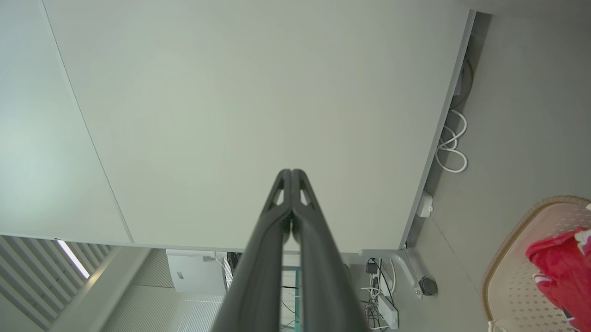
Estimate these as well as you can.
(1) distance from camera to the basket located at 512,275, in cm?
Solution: 39.4 cm.
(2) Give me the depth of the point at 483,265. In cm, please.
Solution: 60.5 cm.
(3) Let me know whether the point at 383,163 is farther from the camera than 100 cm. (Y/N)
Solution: N.
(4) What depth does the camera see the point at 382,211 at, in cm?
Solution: 87.7 cm.
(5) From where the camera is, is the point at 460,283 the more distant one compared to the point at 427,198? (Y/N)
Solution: N.
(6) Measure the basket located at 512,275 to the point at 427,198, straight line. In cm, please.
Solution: 49.5 cm.
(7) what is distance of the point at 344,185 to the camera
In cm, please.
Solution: 82.4 cm.
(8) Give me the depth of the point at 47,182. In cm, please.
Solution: 83.6 cm.
